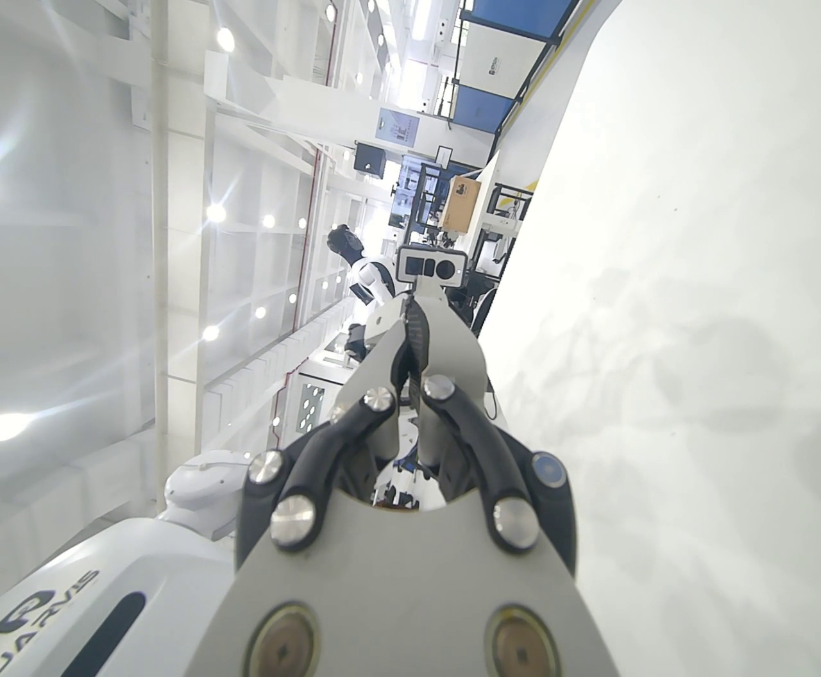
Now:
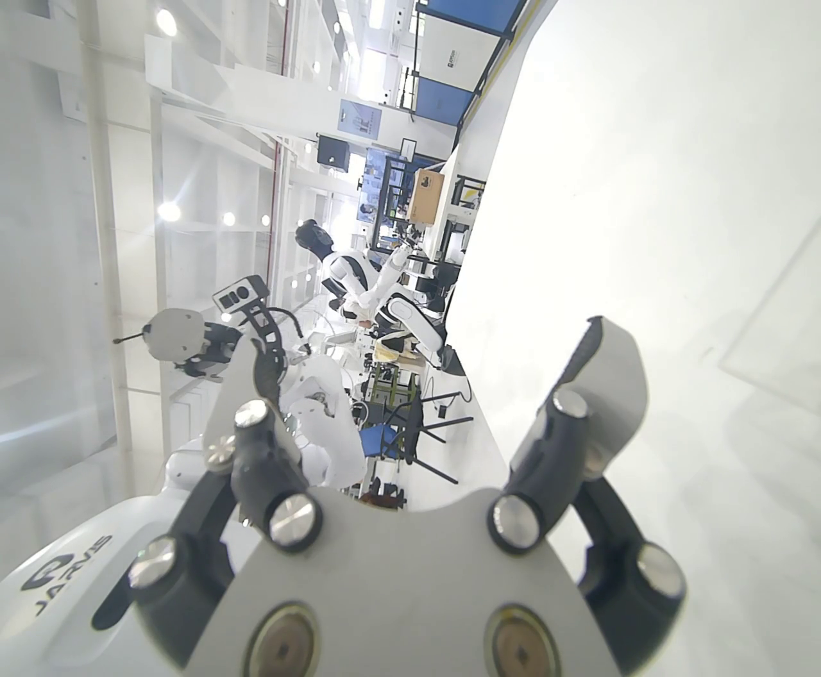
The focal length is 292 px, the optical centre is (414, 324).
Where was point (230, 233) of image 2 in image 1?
[269, 234]
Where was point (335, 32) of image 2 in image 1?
[379, 44]
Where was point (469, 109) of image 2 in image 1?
[508, 116]
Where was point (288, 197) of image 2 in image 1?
[324, 202]
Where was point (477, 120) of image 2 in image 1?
[517, 128]
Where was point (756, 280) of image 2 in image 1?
out of view
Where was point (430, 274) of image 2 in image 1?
[459, 283]
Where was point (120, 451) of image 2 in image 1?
[157, 433]
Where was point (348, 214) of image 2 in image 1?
[380, 219]
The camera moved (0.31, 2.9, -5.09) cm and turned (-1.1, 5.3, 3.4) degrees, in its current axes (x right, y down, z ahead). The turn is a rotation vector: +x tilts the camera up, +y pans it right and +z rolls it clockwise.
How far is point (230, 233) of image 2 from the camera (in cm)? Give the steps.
Same point in image 1: (269, 234)
Lens distortion: small
Without the rotation = (269, 234) rotated by (1.1, -5.3, -3.4) degrees = (227, 233)
Shift in x = 227 - 230 = -3 px, too small to triangulate
Depth by eye: about 447.4 cm
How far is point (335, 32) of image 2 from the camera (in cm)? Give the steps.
Same point in image 1: (379, 44)
Lens distortion: small
Without the rotation = (379, 44) rotated by (1.1, -5.3, -3.4) degrees = (333, 31)
Shift in x = 333 - 335 = -2 px, too small to triangulate
Depth by eye: about 445.1 cm
